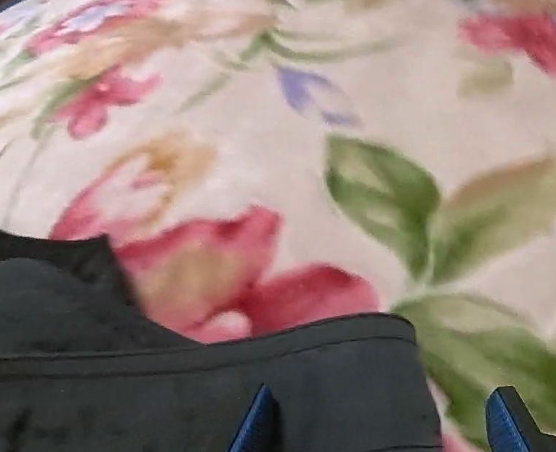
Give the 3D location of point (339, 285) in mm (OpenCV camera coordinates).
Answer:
(28, 28, 207)

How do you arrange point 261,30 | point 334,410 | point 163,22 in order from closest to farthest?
point 334,410, point 261,30, point 163,22

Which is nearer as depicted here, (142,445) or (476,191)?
(142,445)

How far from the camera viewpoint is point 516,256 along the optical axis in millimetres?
195

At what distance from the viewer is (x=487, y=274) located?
19.3cm

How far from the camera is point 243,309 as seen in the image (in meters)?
0.206

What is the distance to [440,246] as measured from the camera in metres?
0.210

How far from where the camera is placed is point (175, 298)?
21.8cm

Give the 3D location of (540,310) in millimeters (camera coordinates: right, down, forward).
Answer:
(117, 37, 174)

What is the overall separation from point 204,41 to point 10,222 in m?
0.240

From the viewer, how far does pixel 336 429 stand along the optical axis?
0.141 meters

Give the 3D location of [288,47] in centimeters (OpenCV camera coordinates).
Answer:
(0.3, -15.6, 37.3)

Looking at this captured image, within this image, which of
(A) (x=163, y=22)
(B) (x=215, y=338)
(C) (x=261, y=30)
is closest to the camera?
(B) (x=215, y=338)

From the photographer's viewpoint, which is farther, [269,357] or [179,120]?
[179,120]

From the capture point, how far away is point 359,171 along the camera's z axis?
0.841 ft

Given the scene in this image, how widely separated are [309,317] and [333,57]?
0.783 ft

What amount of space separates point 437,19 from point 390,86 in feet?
0.471

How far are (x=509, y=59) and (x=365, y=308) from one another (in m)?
0.269

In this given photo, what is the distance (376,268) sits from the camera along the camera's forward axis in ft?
0.688

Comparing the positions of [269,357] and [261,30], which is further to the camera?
[261,30]

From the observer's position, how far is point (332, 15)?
409 mm

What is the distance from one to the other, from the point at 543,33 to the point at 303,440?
0.424 metres

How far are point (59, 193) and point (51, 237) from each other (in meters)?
0.040
